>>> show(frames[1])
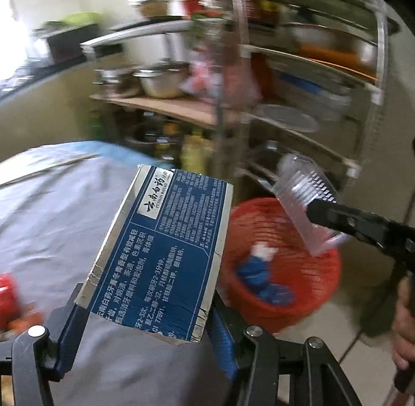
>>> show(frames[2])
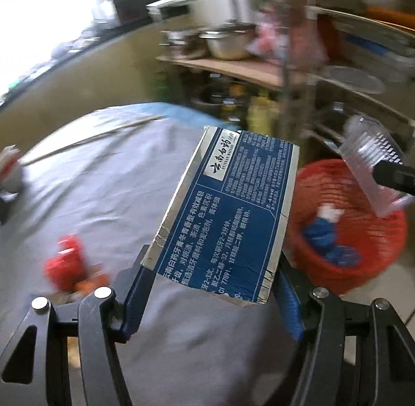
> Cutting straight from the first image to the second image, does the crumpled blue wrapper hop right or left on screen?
right
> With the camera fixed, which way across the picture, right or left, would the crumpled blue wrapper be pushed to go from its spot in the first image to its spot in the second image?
right
